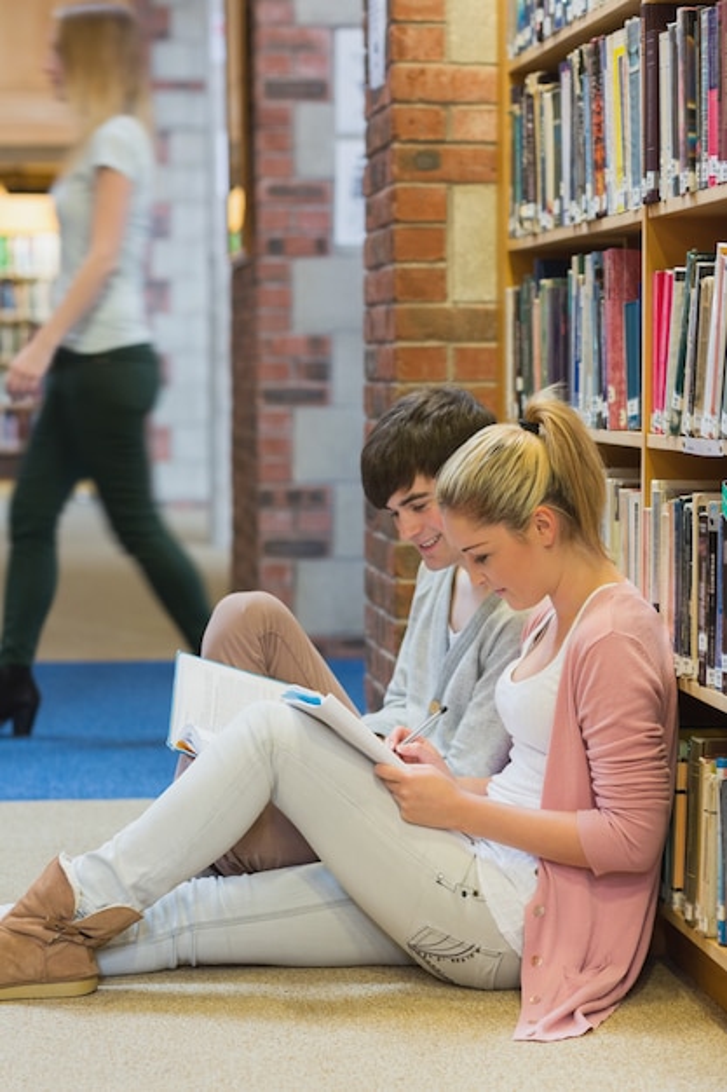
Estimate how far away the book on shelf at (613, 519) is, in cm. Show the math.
Opposite edges: (628, 468), (622, 570)
Physical size: about 15.8 cm
Size in the image = sqrt((628 - 622)^2 + (570 - 468)^2) = 102 px
Focal length: about 1880 px
Depth = focal length * physical size / size in the image = 1880 * 15.8 / 102 = 291.2 cm
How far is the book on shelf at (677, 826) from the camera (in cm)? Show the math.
Opposite edges: (680, 739), (672, 908)
Physical size: about 23.1 cm
Size in the image = sqrt((680 - 672)^2 + (908 - 739)^2) = 169 px
Depth = focal length * physical size / size in the image = 1880 * 23.1 / 169 = 257.0 cm
